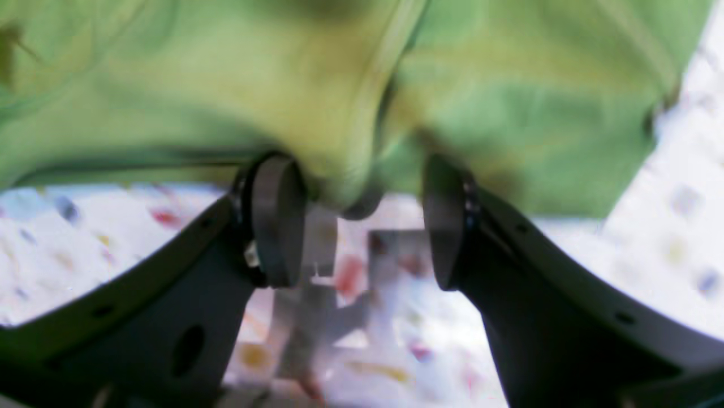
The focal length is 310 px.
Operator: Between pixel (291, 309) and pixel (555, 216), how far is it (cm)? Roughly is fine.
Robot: 12 cm
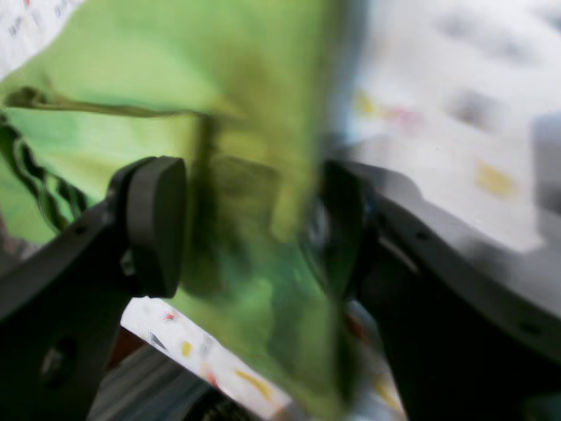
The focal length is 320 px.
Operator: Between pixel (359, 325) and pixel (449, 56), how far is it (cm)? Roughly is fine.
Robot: 8 cm
